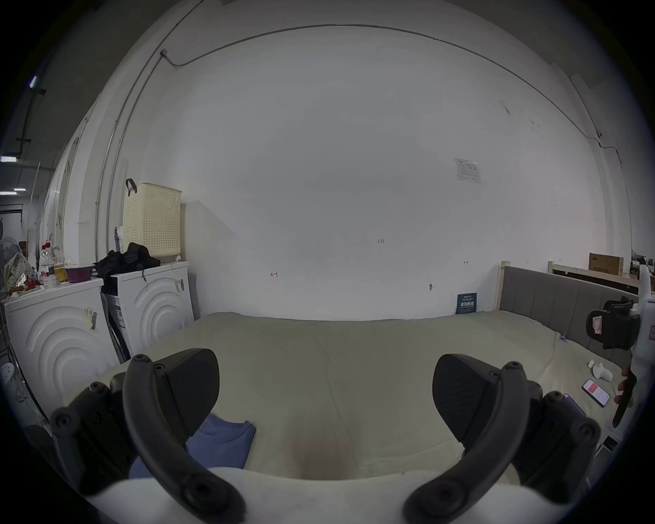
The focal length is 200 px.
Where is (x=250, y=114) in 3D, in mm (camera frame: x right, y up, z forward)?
(-557, 1075, 1084)

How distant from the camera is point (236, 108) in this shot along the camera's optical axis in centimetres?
108.2

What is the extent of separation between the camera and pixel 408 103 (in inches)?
39.93

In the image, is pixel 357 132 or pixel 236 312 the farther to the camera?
pixel 236 312

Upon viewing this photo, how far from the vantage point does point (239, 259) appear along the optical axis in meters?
1.193

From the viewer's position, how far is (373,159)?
3.547ft

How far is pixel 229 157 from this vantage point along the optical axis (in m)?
1.128

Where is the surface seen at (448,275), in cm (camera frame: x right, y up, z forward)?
(79.1, -8.5, 112.4)

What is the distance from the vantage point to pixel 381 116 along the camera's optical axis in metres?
1.043

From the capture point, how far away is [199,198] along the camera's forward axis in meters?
1.170

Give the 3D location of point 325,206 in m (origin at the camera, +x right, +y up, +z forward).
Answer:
(-0.009, 0.326, 1.127)

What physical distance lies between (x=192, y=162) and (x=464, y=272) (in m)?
2.139

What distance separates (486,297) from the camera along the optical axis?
3.655ft

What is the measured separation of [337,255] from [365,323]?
430 millimetres

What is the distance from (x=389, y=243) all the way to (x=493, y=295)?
3.115 ft

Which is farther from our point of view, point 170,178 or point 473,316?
point 170,178

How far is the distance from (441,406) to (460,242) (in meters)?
1.340

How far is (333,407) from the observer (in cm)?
44.4

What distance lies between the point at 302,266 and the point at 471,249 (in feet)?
3.743

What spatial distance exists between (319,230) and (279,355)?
722 millimetres
